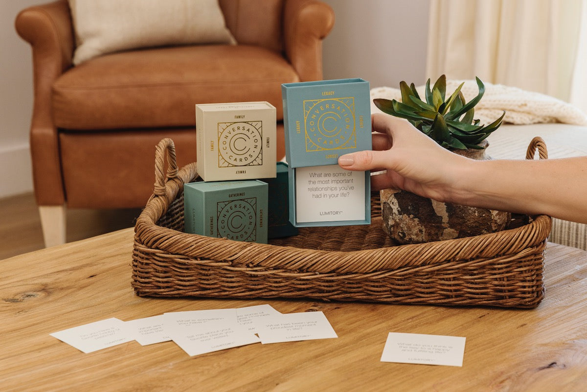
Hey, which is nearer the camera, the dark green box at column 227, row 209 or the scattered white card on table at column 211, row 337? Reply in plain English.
Comparing how far the dark green box at column 227, row 209 and the scattered white card on table at column 211, row 337 are from the camera, the nearer is the scattered white card on table.
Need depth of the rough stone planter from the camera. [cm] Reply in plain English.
Along the camera's viewing axis, the rough stone planter is 97.4 centimetres out.
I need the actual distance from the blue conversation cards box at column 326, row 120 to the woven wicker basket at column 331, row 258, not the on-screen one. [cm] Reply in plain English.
The straight-line distance between the blue conversation cards box at column 326, row 120 and the woven wicker basket at column 331, row 258 is 13.8 centimetres.
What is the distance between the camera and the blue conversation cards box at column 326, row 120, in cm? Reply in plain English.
The camera is separated from the blue conversation cards box at column 326, row 120 by 92.4 centimetres.
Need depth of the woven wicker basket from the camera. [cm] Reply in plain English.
Seen from the camera, the woven wicker basket lies at a depth of 90.1 centimetres.
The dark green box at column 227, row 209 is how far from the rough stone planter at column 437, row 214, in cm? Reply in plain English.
Measured point to point, the rough stone planter at column 437, row 214 and the dark green box at column 227, row 209 are 22.3 centimetres apart.
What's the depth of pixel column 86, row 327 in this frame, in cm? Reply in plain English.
The camera's distance to pixel column 86, row 327 comes out to 88.3 centimetres.
